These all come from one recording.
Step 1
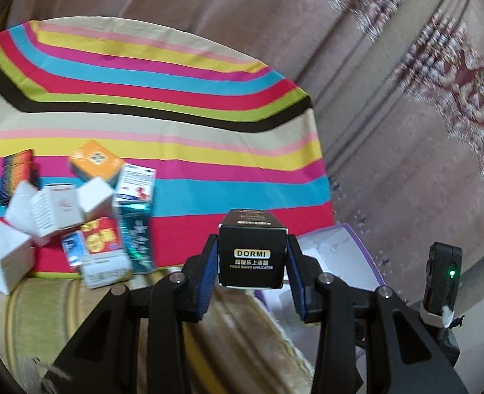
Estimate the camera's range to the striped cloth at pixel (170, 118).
39.5 centimetres.
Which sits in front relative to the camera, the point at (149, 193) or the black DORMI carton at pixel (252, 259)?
The black DORMI carton at pixel (252, 259).
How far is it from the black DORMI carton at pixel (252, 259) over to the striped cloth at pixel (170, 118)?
38.3 centimetres.
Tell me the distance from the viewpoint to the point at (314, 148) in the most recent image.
47.4 centimetres.
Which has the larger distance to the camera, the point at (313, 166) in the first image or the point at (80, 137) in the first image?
The point at (313, 166) in the first image.
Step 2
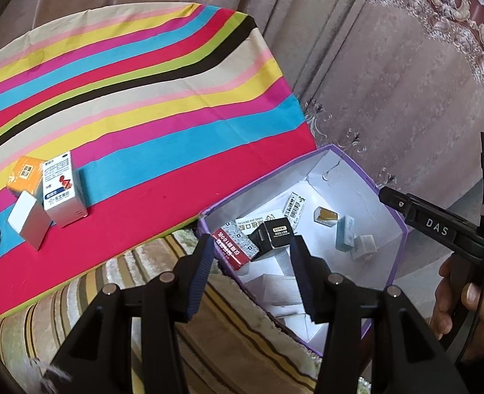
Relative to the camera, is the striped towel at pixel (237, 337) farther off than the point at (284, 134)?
No.
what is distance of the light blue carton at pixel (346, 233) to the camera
36.5 centimetres.
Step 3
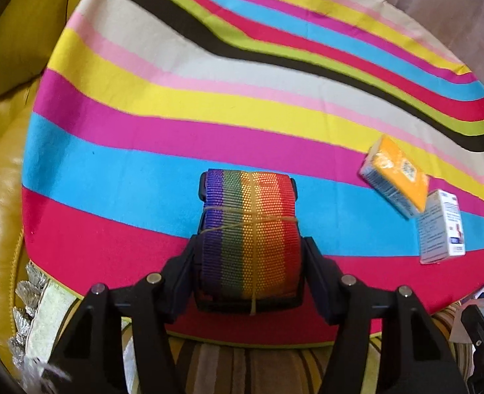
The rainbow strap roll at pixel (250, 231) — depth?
9.8 centimetres.
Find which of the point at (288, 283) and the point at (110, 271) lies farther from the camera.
The point at (110, 271).
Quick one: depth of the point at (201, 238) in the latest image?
9.8 centimetres.
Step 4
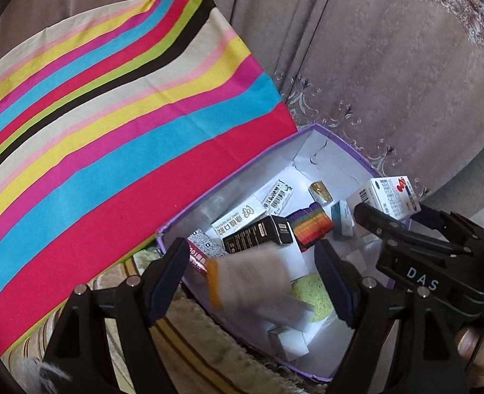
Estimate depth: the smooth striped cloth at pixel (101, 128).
23.8 centimetres.
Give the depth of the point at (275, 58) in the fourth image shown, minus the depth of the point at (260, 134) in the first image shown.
28.4 centimetres.
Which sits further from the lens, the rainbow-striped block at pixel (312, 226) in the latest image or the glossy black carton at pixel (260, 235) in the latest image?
The rainbow-striped block.
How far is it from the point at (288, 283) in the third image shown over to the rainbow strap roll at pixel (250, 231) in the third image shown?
3.3 centimetres.
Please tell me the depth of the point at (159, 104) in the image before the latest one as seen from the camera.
18.1 centimetres.
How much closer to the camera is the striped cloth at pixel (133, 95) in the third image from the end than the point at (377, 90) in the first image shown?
45.1 centimetres.
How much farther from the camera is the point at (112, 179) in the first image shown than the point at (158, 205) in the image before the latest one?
7.3 centimetres.
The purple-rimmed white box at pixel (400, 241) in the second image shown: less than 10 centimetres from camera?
No.
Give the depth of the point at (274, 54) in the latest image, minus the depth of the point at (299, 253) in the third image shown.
67.4 centimetres.
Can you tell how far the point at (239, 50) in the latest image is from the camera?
30.1 centimetres.
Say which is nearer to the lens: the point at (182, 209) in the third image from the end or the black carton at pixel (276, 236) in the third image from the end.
The point at (182, 209) in the third image from the end.
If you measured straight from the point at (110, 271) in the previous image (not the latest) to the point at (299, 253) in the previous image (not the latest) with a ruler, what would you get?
12.8 centimetres.
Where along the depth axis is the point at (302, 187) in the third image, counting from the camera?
15.8 centimetres.
